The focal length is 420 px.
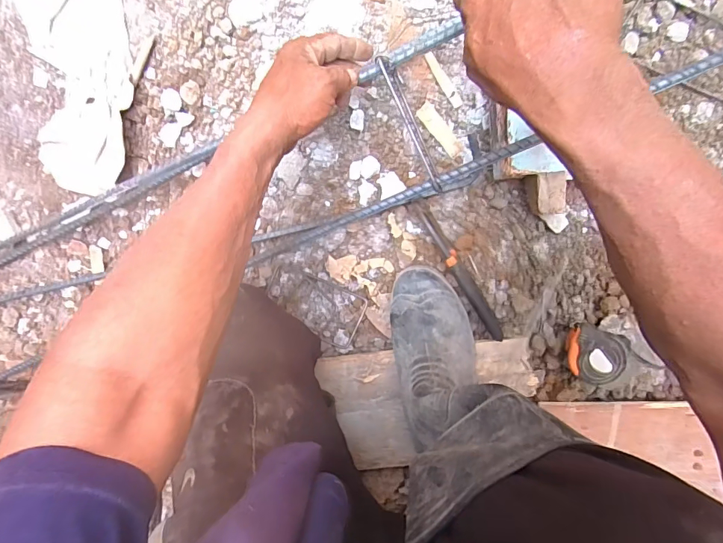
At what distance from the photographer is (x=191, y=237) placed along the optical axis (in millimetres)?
276

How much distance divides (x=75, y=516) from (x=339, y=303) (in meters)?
0.442

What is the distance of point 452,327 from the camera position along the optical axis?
54.0 centimetres

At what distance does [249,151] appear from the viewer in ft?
1.058

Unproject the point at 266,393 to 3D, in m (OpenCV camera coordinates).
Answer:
(-0.101, 0.130, 0.443)

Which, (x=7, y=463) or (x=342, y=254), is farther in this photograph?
(x=342, y=254)

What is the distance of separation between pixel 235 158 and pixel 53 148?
1.366ft

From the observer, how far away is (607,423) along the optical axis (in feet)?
1.864

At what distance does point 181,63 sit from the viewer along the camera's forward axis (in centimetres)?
55.6

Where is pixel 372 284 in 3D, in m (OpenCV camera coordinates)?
(0.015, 0.018, 0.588)

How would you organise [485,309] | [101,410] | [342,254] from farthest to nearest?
1. [342,254]
2. [485,309]
3. [101,410]

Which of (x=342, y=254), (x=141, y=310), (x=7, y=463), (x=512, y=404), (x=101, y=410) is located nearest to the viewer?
(x=7, y=463)

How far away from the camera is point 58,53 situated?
0.558m

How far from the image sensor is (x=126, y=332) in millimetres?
233

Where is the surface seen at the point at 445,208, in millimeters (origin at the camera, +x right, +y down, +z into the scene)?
(110, -83, 547)

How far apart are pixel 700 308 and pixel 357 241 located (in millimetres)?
394

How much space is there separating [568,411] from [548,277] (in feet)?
0.610

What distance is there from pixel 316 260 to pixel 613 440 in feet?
1.588

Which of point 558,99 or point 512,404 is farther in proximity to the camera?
point 512,404

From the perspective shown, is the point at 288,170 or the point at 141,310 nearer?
the point at 141,310

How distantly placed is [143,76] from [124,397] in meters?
0.500

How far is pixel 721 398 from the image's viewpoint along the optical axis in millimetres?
249

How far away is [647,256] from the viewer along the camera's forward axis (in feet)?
0.817
